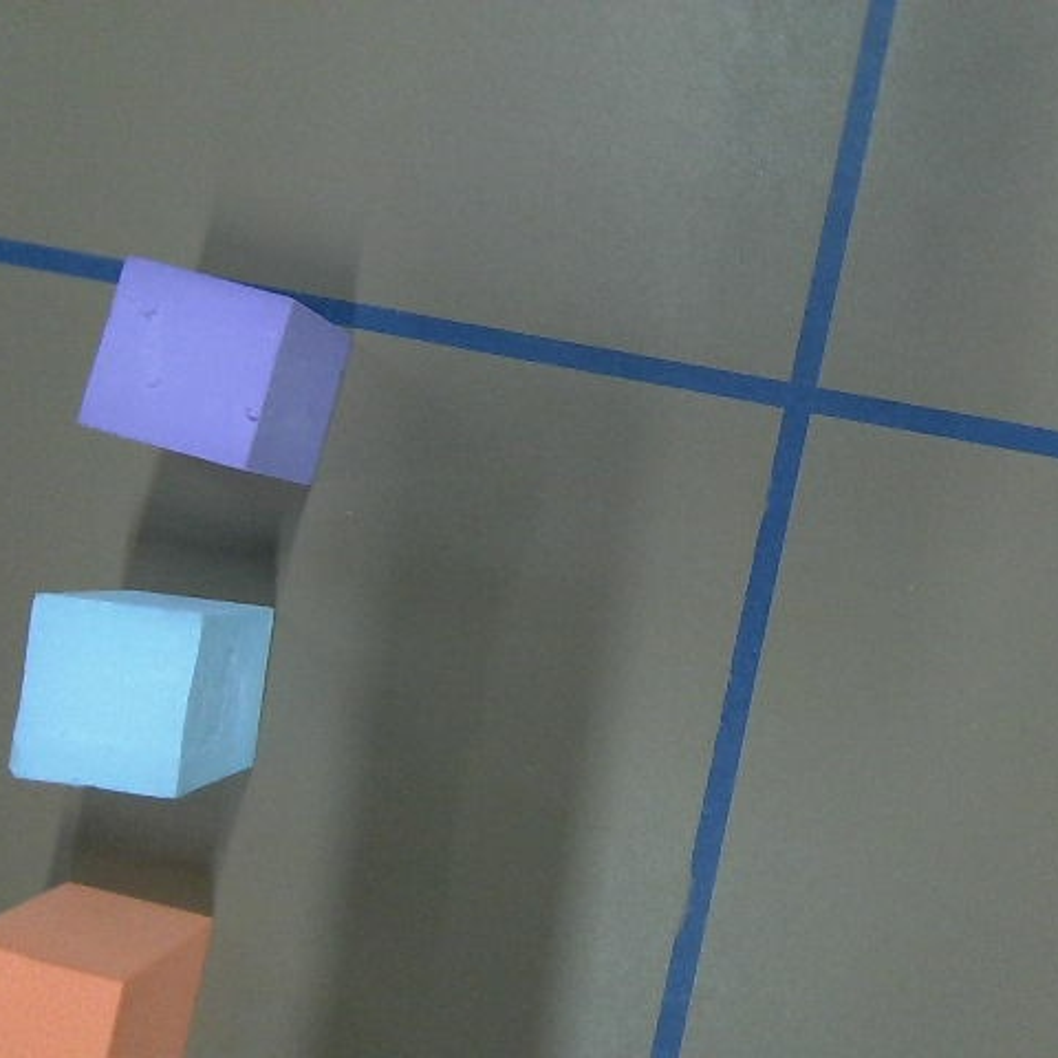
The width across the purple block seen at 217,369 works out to 5.7 centimeters.
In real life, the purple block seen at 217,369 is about 8.4 centimeters long.
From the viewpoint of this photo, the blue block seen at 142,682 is 32.3 centimeters away.
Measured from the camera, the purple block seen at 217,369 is 32.8 centimeters away.
